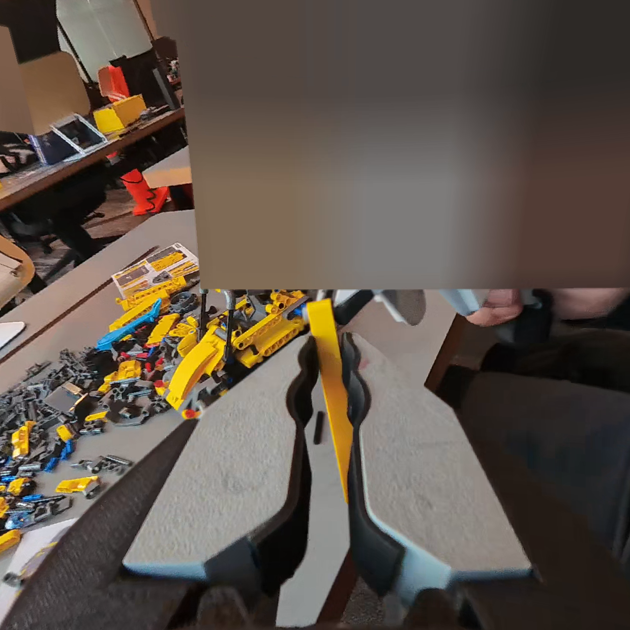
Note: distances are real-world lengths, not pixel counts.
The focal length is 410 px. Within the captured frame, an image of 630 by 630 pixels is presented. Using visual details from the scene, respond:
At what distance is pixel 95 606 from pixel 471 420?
1.296 ft

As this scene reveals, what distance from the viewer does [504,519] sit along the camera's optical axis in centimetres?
6.5

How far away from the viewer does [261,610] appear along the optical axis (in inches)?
8.05

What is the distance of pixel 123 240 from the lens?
2.950 feet

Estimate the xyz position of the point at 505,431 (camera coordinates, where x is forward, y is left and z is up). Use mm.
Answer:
(366, -181, -114)

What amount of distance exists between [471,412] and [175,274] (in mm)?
478

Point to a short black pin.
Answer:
(319, 427)

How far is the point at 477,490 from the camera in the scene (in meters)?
0.071

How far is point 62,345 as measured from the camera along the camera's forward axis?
0.578 metres

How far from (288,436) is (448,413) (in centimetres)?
3.8

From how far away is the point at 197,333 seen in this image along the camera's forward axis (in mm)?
382

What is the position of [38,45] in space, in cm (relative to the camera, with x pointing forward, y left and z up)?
(184.0, 107.2, 101.3)

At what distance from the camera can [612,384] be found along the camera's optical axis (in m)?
0.564

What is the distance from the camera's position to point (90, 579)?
5.8 centimetres
